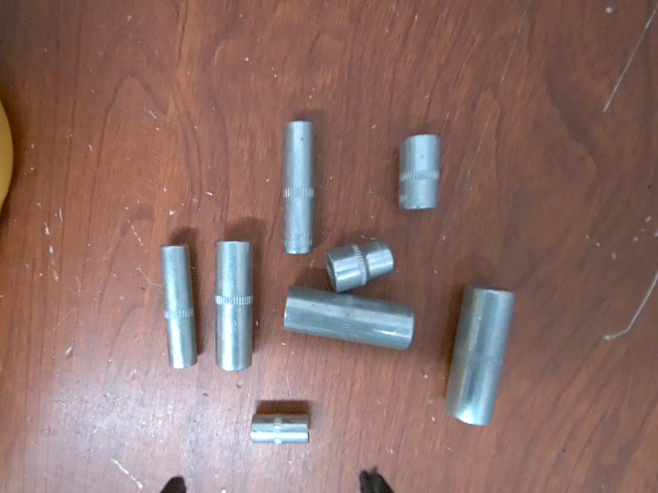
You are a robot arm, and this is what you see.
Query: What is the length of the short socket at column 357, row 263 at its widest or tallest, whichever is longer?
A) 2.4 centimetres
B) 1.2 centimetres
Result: A
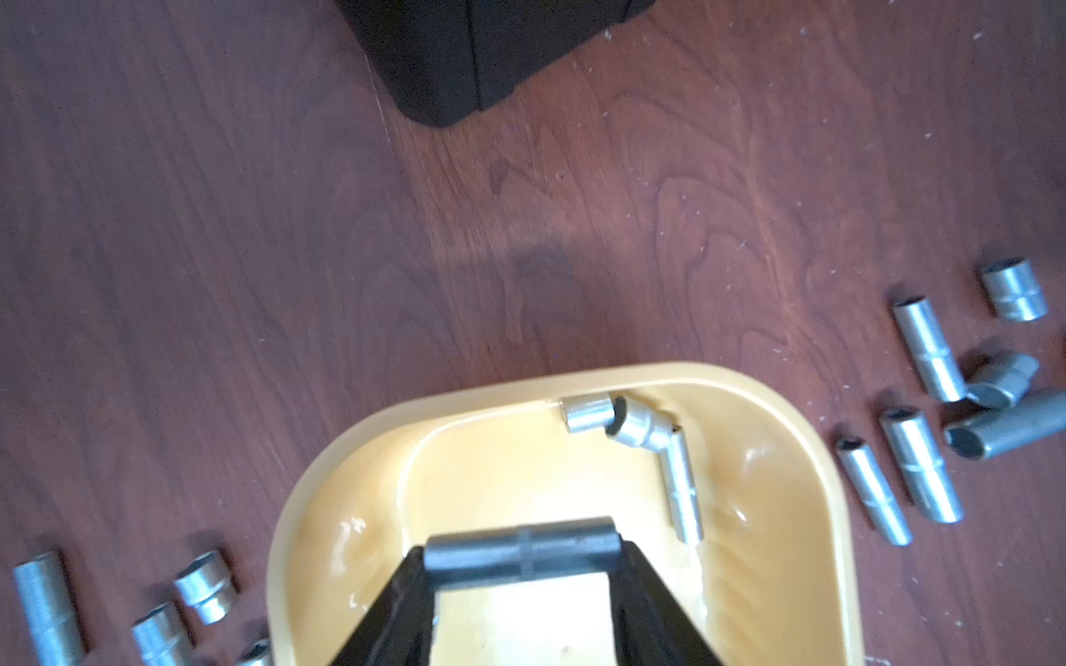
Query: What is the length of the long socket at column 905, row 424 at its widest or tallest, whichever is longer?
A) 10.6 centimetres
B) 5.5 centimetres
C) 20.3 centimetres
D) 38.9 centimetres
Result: B
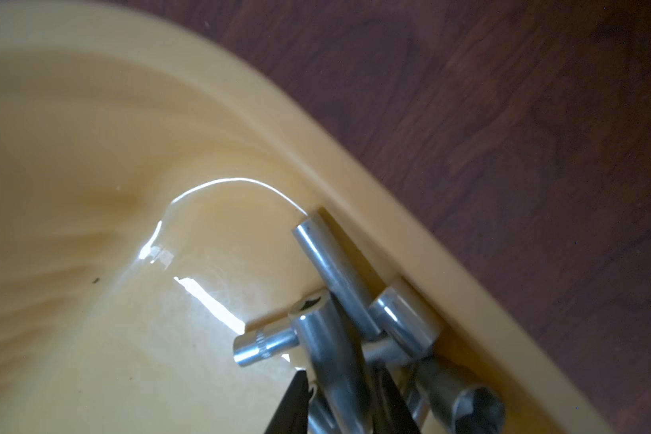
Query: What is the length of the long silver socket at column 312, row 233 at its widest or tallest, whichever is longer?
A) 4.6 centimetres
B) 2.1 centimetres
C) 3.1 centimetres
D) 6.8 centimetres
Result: A
